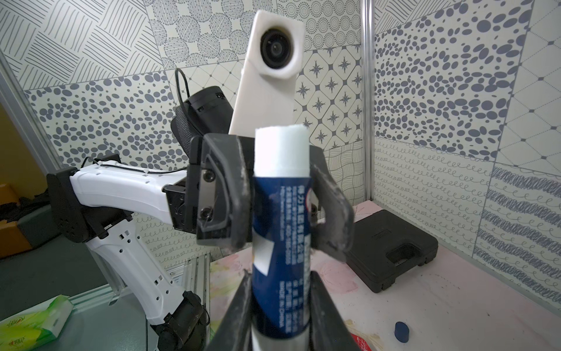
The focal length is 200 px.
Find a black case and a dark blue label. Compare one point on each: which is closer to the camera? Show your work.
Black case: pixel (392, 246), depth: about 54.7 cm
Dark blue label: pixel (281, 201), depth: about 7.1 cm
Compare the depths: 7.1 < 54.7
Closer to the camera: dark blue label
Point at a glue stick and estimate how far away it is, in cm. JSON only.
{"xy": [281, 167], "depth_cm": 7.1}
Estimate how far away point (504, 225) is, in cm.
47.7
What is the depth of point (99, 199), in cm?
28.8
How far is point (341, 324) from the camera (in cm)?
6.0
